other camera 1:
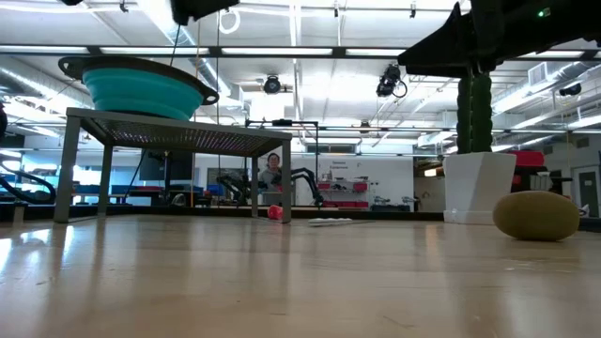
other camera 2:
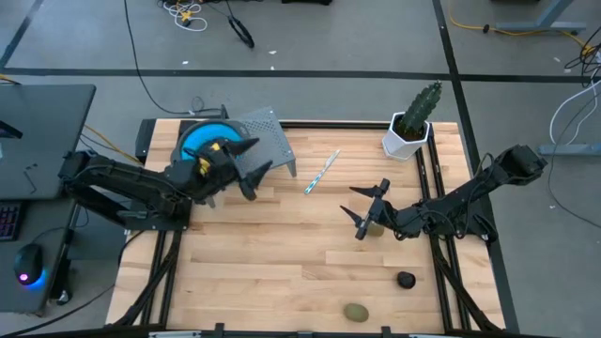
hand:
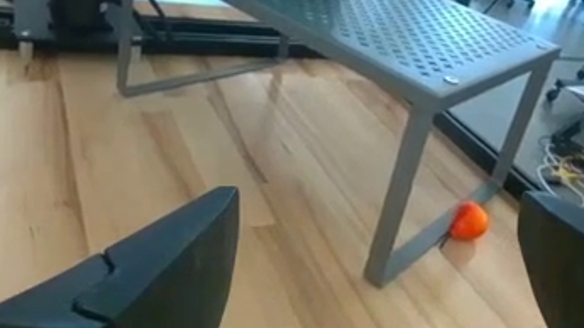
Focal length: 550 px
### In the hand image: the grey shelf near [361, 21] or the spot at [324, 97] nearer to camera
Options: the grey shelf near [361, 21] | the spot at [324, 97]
the grey shelf near [361, 21]

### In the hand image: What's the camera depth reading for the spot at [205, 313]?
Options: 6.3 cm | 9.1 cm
9.1 cm

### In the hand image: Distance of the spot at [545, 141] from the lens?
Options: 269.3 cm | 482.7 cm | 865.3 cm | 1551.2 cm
269.3 cm

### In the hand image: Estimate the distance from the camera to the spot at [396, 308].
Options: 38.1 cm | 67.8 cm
38.1 cm

